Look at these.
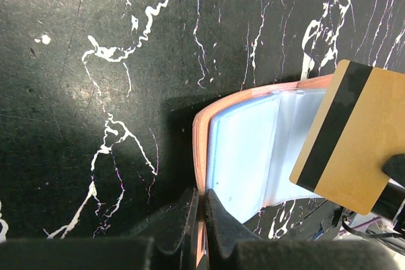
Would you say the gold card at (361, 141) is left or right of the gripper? Right
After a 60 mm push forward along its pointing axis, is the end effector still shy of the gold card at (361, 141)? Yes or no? No
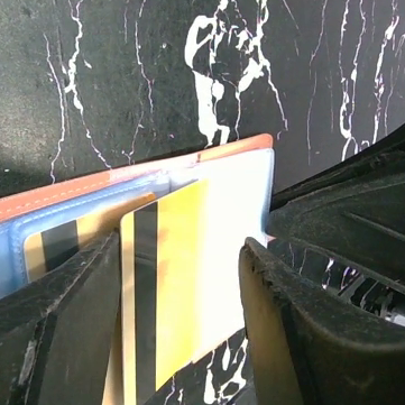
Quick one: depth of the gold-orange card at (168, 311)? 177 mm
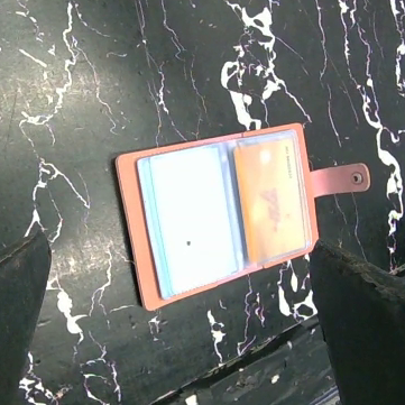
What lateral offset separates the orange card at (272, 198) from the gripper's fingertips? Right by 69 mm
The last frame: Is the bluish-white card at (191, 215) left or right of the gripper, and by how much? Right by 7 mm
